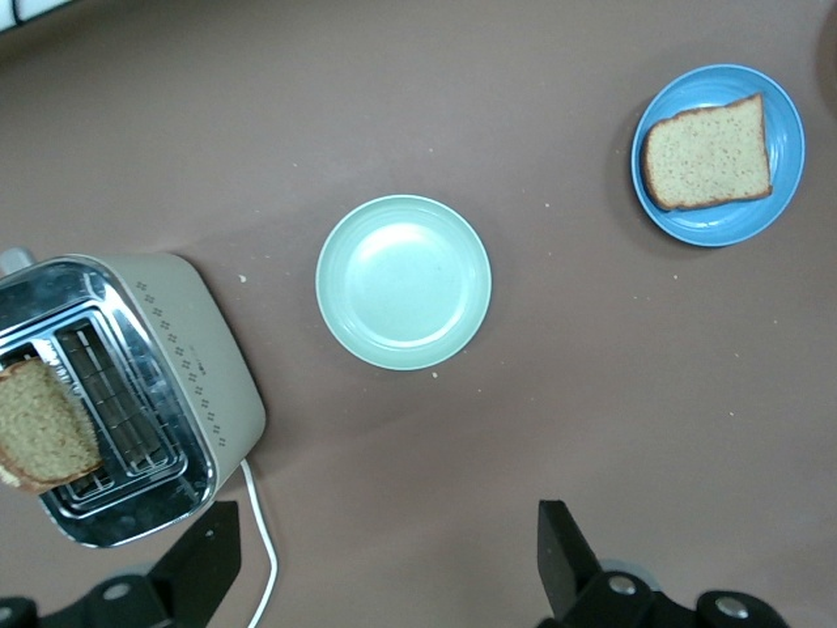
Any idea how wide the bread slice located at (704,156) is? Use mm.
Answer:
136 mm.
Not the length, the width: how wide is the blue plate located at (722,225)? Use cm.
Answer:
19.1 cm.
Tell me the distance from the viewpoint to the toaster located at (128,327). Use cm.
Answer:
41.8 cm.
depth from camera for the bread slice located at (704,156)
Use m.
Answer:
0.563 m.
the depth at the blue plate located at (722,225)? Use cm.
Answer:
59.1 cm.
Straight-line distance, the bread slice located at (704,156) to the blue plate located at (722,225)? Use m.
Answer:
0.086 m.
